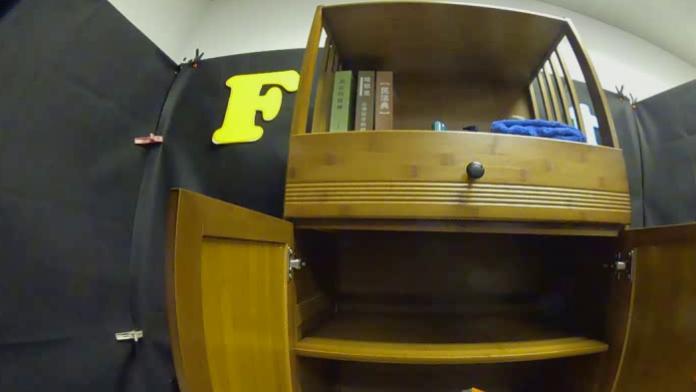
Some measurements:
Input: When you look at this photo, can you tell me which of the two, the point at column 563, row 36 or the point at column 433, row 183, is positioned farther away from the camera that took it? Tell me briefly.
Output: The point at column 563, row 36, it's more distant.
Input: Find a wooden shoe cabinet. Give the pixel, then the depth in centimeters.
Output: column 456, row 180, 43.6 centimetres
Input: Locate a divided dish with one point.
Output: I don't see a divided dish.
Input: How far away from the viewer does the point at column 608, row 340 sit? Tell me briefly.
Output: Estimated at 33.4 centimetres.
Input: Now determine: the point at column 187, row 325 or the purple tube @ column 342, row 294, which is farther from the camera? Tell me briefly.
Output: I don't see the purple tube anywhere in the frame.
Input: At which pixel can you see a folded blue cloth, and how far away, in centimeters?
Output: column 539, row 130, 50.2 centimetres
